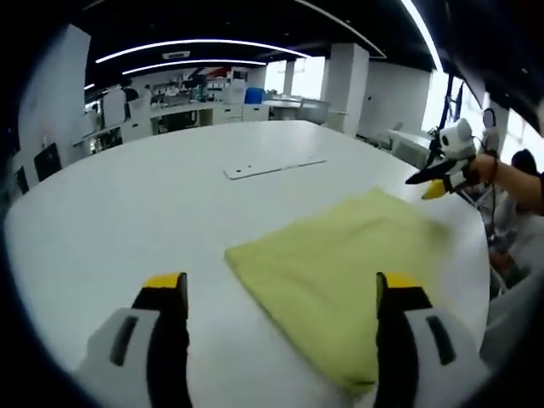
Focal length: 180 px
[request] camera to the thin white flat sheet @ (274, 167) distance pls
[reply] 438 millimeters
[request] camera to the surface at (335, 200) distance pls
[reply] 340 millimeters
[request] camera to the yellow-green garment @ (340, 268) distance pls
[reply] 202 millimeters
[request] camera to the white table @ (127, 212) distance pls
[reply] 243 millimeters
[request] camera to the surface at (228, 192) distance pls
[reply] 328 millimeters
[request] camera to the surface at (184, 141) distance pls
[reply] 602 millimeters
